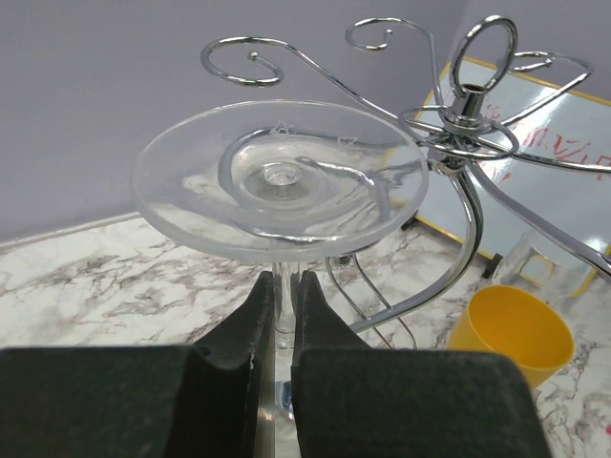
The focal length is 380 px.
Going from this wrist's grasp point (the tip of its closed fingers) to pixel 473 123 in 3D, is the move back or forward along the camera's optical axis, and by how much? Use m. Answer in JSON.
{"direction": "forward", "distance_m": 0.023}

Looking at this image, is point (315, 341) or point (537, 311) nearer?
point (315, 341)

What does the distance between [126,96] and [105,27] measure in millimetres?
83

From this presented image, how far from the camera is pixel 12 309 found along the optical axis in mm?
425

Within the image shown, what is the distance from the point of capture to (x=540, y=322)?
320mm

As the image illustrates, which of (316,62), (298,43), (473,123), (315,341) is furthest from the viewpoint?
(316,62)

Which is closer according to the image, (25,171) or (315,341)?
(315,341)

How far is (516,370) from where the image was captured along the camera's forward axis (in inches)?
1.29

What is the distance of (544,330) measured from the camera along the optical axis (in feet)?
1.04

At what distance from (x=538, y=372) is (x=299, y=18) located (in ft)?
1.74

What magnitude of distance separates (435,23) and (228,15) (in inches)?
16.66

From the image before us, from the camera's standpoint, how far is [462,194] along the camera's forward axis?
19.9 centimetres

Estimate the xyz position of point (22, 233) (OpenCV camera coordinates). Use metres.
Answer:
(-0.396, 0.000, 0.511)

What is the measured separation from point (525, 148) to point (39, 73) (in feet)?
2.16

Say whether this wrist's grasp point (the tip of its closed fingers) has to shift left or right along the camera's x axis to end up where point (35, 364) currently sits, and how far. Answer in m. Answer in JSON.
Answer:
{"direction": "left", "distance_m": 0.017}

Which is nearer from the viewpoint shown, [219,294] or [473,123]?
[473,123]

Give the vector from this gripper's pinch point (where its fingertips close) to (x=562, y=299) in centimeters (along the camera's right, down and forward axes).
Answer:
(26.2, 4.7, 22.2)

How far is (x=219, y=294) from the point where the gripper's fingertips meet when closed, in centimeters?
35.7

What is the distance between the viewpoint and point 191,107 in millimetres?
536

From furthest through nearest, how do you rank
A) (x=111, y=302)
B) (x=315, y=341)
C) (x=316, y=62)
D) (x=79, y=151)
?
(x=316, y=62)
(x=79, y=151)
(x=111, y=302)
(x=315, y=341)

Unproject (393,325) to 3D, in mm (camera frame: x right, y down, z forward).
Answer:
(110, 120, 485)

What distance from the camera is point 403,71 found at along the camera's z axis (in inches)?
28.87

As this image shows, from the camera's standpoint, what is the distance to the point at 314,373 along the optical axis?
0.03 metres

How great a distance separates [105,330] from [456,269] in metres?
0.39

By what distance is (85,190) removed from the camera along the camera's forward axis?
52.4 cm

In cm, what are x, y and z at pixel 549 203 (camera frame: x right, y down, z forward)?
(35.9, -4.5, 55.2)

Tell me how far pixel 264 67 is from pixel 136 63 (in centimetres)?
18.3
